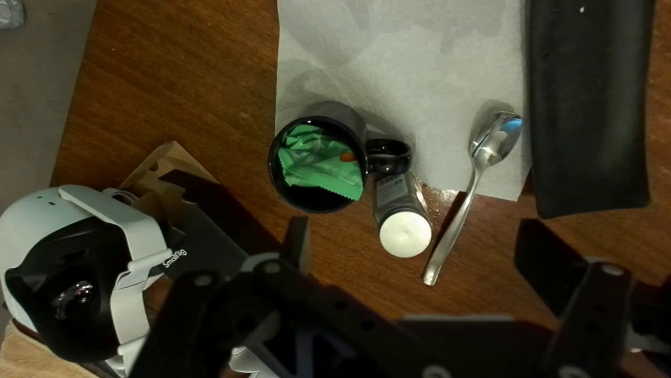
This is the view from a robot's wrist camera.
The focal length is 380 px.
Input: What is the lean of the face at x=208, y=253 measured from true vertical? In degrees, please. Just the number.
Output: 89
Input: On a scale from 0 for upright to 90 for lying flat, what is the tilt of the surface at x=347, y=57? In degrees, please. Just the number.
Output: 89
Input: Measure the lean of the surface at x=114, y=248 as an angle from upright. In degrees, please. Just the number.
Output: 61
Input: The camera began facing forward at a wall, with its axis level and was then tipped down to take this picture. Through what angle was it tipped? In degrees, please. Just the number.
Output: 69
